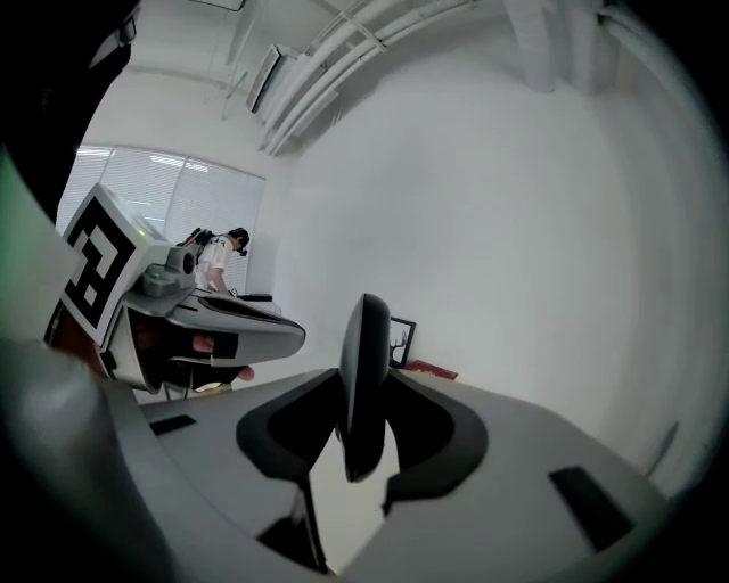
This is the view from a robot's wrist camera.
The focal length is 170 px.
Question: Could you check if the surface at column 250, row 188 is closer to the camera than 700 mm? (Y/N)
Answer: N

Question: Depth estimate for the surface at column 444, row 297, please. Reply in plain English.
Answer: Roughly 588 mm.

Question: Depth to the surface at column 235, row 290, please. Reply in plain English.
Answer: Looks like 1733 mm.

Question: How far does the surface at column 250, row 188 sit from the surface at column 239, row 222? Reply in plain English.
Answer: Roughly 473 mm in a straight line.

